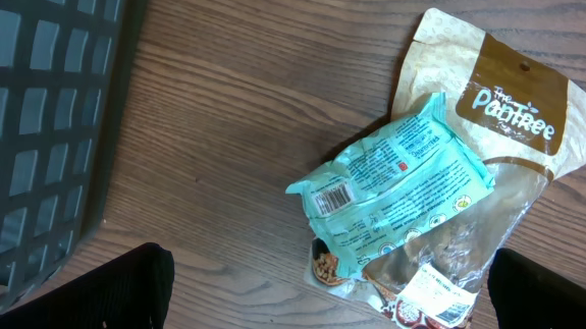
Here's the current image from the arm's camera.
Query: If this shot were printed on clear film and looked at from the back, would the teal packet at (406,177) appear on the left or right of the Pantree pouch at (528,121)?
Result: Right
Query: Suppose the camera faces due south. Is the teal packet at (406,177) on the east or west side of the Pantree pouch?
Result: East
